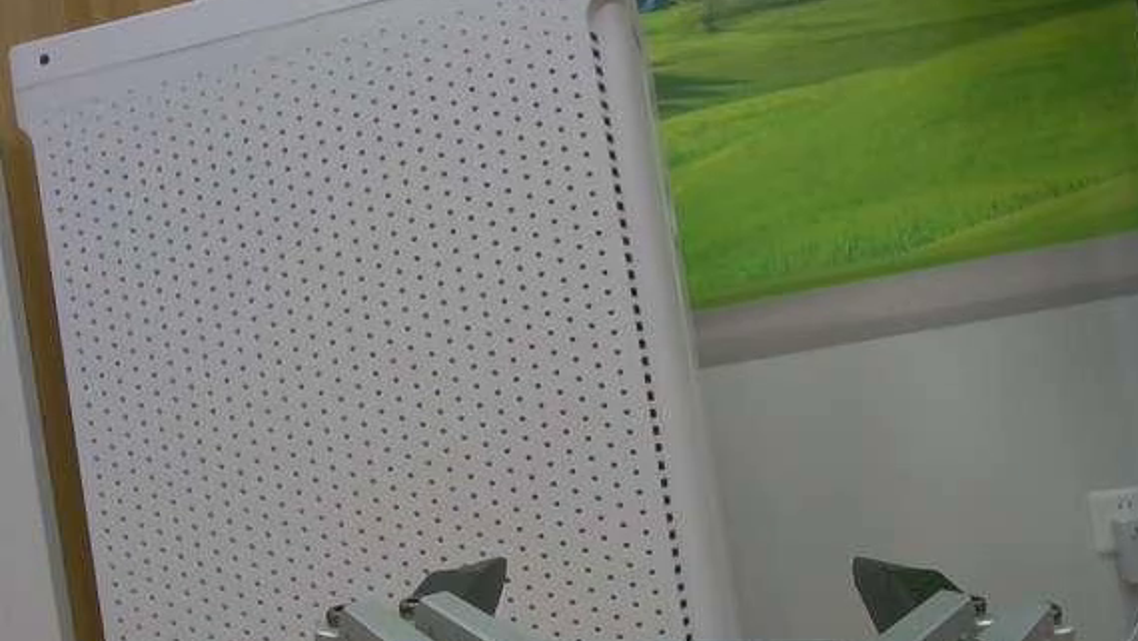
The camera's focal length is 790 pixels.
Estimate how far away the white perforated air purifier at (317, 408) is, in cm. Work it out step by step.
Actual size ~ 54.9 cm
Edges: (79, 447), (690, 349)
Size in pixels = sqrt((690 - 79)**2 + (447 - 349)**2) = 619 px
Distance from the camera = focal length * actual size / size in pixels = 790 * 54.9 / 619 = 70.1 cm
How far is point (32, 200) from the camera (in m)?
0.768
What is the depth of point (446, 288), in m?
0.643
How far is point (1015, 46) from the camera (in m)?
1.067
